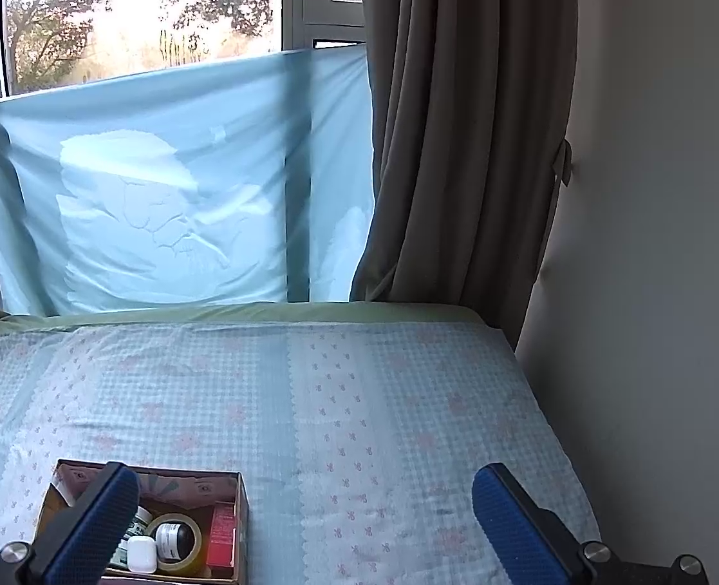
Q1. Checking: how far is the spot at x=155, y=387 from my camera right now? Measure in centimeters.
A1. That's 71.8 cm.

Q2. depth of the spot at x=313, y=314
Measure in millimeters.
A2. It's 961 mm away.

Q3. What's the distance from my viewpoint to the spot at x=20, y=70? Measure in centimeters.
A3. Its depth is about 70.1 cm.

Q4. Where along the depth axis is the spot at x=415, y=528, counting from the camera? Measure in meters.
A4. Around 0.540 m.

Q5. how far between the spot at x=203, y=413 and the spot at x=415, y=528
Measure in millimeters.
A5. Estimated: 440 mm.

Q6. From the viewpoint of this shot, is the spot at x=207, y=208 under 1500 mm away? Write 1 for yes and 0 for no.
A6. 1

